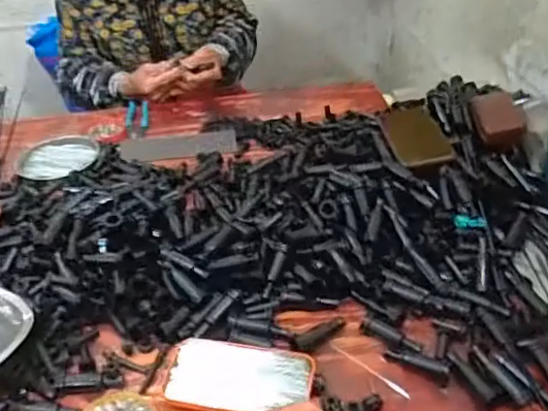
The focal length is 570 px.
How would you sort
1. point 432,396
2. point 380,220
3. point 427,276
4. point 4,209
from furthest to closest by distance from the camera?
1. point 4,209
2. point 380,220
3. point 427,276
4. point 432,396

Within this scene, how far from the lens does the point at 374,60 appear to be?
2.008 metres

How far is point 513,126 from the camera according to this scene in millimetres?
836

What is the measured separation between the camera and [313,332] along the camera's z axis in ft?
2.073

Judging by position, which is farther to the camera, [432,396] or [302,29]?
[302,29]

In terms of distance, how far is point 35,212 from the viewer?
2.711 ft

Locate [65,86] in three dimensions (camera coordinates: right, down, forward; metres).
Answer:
(-0.491, -0.281, 1.334)

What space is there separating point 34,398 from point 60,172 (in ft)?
1.433

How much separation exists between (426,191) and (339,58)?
1.325m

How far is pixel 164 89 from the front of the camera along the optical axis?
117.0cm

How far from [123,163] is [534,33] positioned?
0.730 metres

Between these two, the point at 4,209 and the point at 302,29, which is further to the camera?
the point at 302,29

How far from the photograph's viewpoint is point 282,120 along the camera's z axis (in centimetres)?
102.9

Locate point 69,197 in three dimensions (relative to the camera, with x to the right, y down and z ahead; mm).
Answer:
(-306, -12, 853)

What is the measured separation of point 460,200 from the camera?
2.463 ft

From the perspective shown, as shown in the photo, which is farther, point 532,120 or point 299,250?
point 532,120

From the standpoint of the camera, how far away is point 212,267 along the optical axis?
26.82 inches

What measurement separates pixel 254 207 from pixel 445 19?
837 mm

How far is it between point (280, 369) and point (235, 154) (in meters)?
0.453

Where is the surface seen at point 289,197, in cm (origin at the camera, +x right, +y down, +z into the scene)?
(2.1, -1.1, 80.2)

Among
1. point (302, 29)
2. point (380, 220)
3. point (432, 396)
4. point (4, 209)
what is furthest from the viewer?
point (302, 29)

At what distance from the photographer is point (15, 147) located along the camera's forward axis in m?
1.043

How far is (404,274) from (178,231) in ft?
0.935
